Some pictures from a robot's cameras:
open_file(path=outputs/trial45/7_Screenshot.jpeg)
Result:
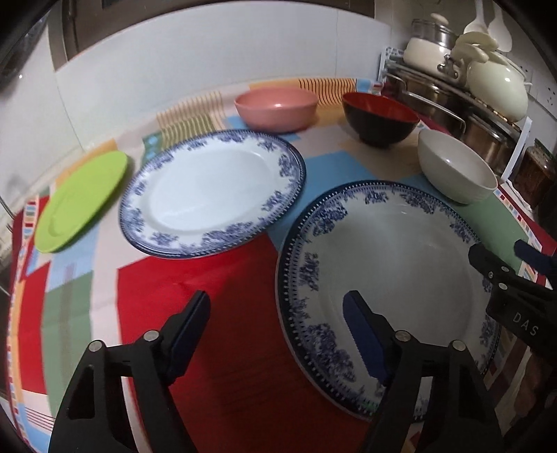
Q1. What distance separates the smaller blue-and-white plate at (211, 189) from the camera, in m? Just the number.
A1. 0.221

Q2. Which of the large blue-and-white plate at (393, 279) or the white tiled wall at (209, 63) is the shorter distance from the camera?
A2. large blue-and-white plate

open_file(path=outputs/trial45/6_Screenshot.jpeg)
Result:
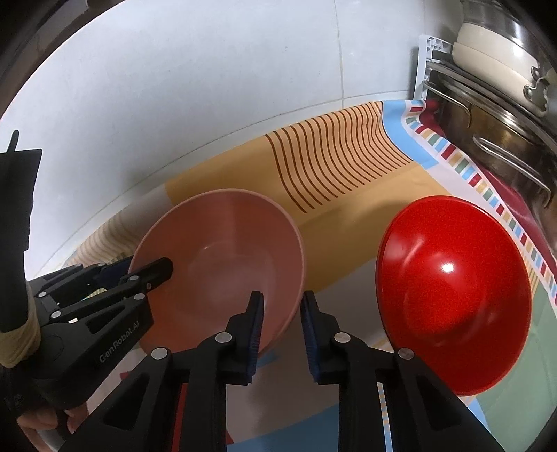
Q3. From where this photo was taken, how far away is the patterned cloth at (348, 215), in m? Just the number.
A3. 0.193

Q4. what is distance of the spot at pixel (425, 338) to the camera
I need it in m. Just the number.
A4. 0.109

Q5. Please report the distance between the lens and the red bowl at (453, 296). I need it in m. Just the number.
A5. 0.115

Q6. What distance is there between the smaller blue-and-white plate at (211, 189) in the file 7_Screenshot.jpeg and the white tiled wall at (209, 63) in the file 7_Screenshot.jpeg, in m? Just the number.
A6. 0.280

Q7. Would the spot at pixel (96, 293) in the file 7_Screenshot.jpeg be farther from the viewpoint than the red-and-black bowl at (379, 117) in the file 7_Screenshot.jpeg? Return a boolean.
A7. False

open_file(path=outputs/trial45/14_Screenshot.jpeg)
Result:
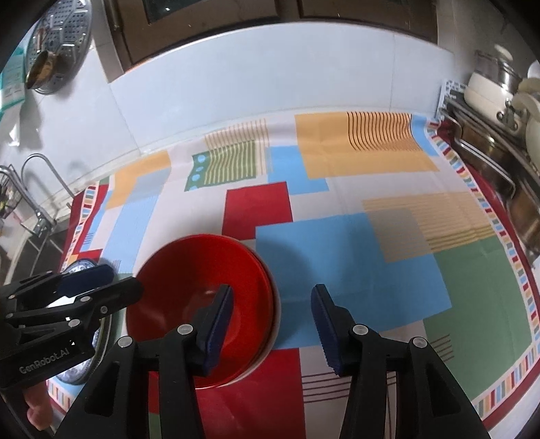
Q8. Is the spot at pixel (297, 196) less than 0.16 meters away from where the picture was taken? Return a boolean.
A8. False

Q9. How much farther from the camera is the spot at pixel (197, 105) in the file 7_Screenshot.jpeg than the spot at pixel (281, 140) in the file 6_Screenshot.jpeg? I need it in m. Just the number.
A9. 0.121

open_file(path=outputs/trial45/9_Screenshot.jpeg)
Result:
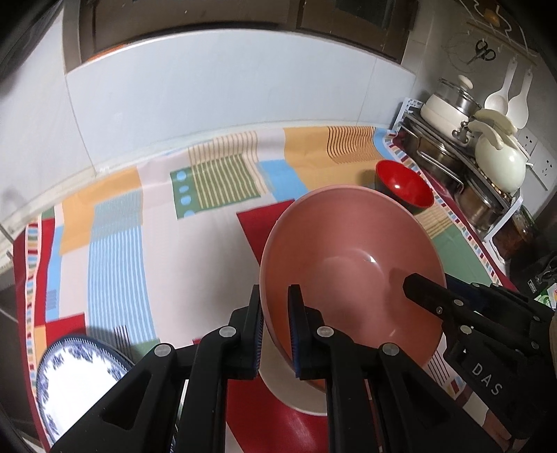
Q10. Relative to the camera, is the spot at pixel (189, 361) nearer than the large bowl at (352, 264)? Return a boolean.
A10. True

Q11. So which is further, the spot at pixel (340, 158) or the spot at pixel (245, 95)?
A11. spot at pixel (340, 158)

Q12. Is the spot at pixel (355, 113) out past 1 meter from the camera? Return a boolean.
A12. False

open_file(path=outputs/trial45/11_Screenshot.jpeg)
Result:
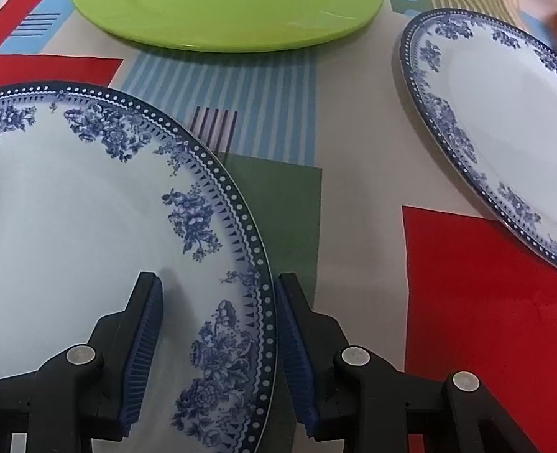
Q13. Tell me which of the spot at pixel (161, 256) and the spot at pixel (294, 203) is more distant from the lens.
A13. spot at pixel (294, 203)

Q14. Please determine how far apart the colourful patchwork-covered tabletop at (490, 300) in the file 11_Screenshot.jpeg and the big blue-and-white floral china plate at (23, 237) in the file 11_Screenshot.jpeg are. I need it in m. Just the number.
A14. 0.191

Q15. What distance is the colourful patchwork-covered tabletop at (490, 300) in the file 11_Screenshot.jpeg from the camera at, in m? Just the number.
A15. 0.145

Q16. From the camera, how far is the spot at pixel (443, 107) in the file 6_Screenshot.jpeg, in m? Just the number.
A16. 0.196

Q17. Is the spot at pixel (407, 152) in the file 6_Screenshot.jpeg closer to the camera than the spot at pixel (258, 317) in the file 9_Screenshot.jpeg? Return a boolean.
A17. False

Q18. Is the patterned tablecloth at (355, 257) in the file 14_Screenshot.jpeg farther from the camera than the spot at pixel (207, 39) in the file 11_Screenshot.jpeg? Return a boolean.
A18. True

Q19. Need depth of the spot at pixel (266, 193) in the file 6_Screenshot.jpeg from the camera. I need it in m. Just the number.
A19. 0.214

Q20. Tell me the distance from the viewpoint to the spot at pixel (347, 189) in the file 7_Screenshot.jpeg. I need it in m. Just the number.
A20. 0.194

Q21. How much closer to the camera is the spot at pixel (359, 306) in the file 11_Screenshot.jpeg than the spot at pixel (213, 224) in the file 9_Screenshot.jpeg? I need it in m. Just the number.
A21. 0.151

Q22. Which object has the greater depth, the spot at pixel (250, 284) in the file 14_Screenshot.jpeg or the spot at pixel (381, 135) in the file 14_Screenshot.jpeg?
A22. spot at pixel (381, 135) in the file 14_Screenshot.jpeg

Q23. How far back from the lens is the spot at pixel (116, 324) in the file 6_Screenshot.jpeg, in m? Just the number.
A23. 0.069

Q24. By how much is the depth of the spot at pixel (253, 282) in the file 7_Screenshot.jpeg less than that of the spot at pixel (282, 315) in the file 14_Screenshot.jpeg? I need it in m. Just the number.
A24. 0.041

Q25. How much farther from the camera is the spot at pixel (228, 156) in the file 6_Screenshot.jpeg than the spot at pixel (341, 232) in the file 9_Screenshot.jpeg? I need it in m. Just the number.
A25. 0.028

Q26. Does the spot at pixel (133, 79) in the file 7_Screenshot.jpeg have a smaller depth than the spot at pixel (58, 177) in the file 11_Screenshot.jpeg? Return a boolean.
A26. False

